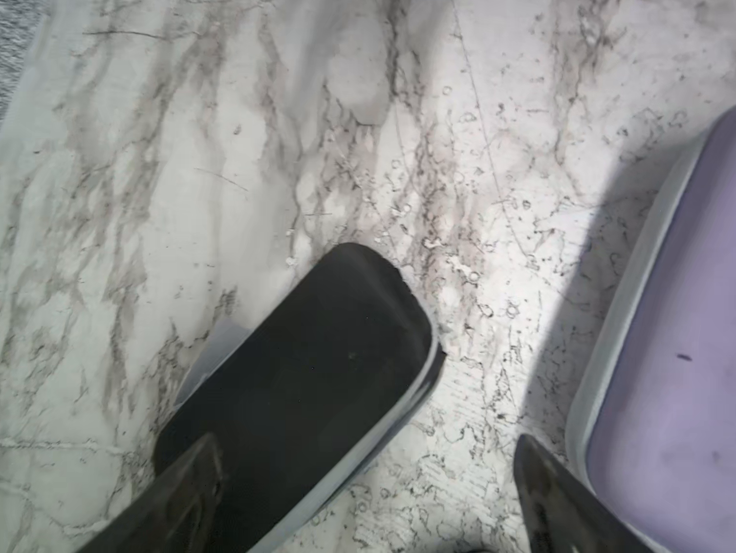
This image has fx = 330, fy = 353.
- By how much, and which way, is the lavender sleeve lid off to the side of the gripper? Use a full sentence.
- The TCP must translate sideways to align with the lavender sleeve lid, by 0.118 meters to the right.
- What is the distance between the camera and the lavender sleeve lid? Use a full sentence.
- Relative to the camera, the lavender sleeve lid sits at a depth of 0.113 meters.
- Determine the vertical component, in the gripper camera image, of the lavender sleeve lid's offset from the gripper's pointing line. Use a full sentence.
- The up/down offset of the lavender sleeve lid from the tool axis, in the end effector's frame, is 0.016 meters down.
